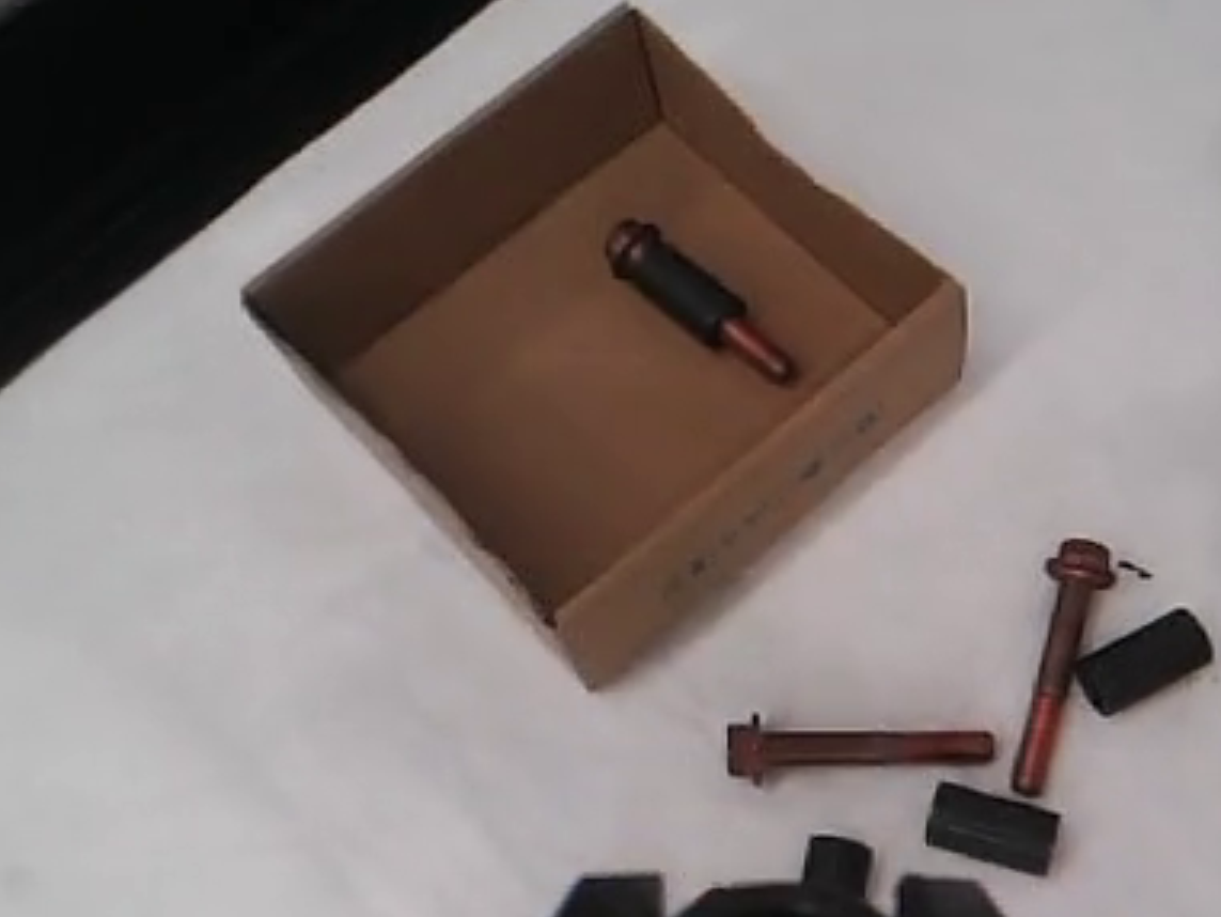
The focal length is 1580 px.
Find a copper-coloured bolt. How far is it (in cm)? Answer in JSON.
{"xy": [757, 751], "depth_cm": 44.1}
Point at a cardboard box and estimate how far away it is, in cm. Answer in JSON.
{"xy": [610, 463], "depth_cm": 48.5}
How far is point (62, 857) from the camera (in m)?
0.465
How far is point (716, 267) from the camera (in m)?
0.509
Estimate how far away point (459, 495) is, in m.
0.488
